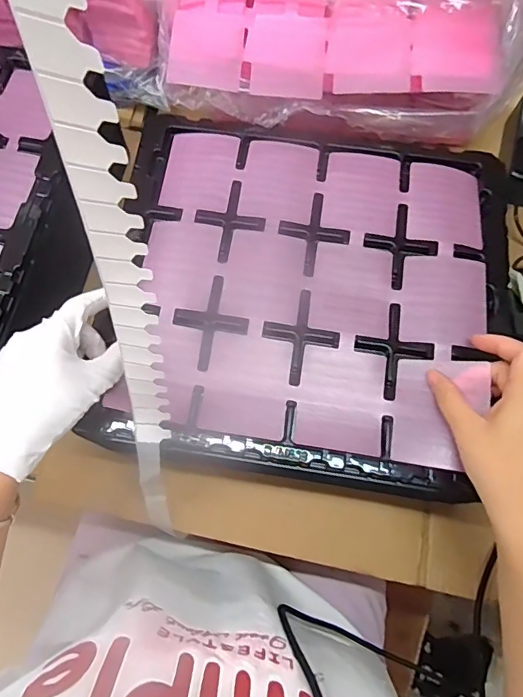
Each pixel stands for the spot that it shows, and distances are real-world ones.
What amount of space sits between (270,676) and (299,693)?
0.019 m

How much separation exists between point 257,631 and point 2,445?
227mm

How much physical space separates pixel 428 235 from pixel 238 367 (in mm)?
221

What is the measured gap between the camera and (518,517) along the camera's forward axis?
1.151 feet

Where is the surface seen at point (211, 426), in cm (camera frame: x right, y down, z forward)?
(-4.4, 6.6, 41.6)

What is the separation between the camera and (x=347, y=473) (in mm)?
407

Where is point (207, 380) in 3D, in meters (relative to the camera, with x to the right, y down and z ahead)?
(-0.049, 0.028, 0.429)

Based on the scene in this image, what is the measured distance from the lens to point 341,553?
49.4 centimetres

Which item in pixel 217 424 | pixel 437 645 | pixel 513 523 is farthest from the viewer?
pixel 437 645

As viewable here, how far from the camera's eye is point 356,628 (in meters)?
0.571

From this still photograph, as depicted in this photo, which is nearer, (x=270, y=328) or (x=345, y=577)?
(x=270, y=328)

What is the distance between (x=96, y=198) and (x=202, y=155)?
307mm

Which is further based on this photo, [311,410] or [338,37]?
[338,37]

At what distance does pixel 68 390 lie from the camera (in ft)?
1.160

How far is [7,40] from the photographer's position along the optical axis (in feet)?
1.820

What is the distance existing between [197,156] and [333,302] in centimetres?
20.8

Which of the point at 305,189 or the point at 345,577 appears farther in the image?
the point at 345,577

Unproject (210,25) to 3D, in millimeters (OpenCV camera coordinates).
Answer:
(-52, -325, 478)

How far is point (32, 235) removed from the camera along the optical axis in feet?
1.436

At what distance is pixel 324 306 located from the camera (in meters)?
0.449

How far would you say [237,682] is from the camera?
29.6cm

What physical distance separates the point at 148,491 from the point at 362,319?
0.827 feet

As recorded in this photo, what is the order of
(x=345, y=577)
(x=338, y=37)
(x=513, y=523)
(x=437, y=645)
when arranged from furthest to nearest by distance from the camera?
(x=437, y=645), (x=345, y=577), (x=338, y=37), (x=513, y=523)
